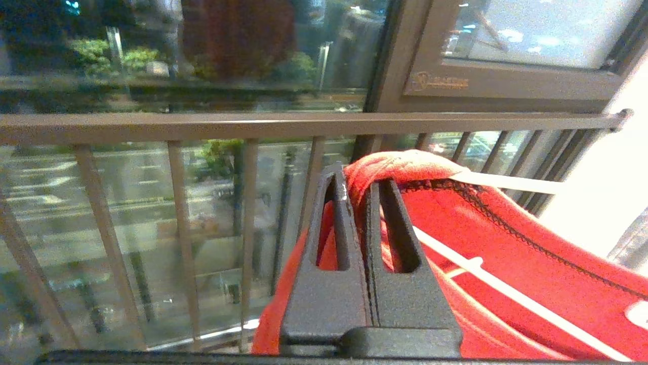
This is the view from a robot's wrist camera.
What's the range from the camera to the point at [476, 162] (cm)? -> 85.8
